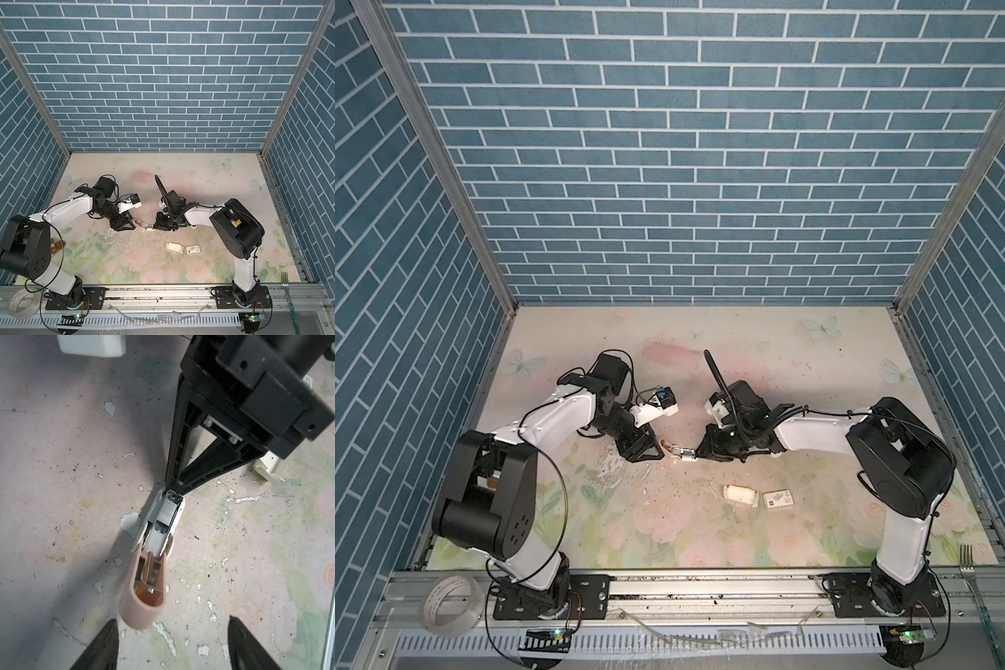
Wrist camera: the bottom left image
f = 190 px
gripper axis vs the staples located at (168, 509): inside 0.041 metres? yes
From the tips of the fingers, how far forward along the approach axis is the staples located at (168, 509)? Round it. 0.09 metres along the approach axis.
